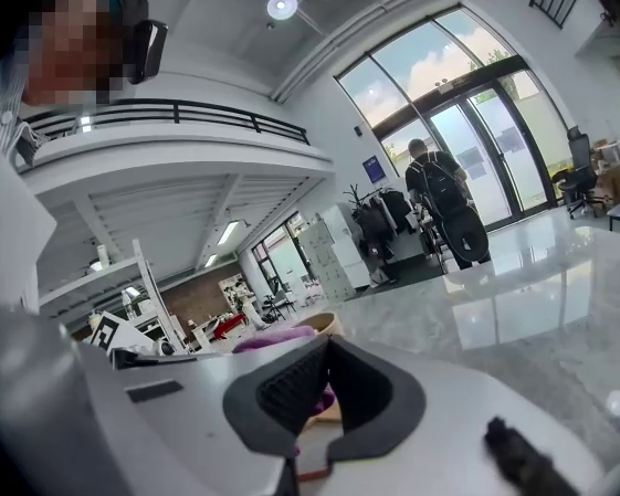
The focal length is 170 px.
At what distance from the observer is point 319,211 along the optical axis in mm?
3832

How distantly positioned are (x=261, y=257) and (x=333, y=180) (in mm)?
3329

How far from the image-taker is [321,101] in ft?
10.047

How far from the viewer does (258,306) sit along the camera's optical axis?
5.293 meters

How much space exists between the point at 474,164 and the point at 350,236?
8.542 ft

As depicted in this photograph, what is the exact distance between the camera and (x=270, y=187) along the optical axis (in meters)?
3.410

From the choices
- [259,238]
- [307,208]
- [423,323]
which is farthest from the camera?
[259,238]

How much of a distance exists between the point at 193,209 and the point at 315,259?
261.1cm

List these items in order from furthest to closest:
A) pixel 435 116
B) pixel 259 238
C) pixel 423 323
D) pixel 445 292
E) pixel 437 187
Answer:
pixel 259 238, pixel 435 116, pixel 437 187, pixel 445 292, pixel 423 323

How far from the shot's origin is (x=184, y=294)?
4.630 m

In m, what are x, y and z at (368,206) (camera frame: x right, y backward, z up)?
(0.990, -2.693, 0.727)

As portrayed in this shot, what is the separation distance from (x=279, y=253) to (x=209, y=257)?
215.0cm

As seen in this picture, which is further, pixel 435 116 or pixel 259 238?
pixel 259 238

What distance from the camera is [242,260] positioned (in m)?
5.354

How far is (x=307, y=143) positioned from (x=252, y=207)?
1.967 meters

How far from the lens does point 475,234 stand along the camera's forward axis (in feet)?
3.092

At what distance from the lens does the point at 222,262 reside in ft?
17.572

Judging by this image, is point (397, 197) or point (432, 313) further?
point (397, 197)

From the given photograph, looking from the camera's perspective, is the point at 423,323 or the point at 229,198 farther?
the point at 229,198

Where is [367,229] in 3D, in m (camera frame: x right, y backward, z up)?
(0.862, -2.407, 0.289)

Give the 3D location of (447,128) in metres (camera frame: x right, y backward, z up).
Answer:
(2.318, -1.985, 2.148)

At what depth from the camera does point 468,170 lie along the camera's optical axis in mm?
1980

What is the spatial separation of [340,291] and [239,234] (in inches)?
136.49
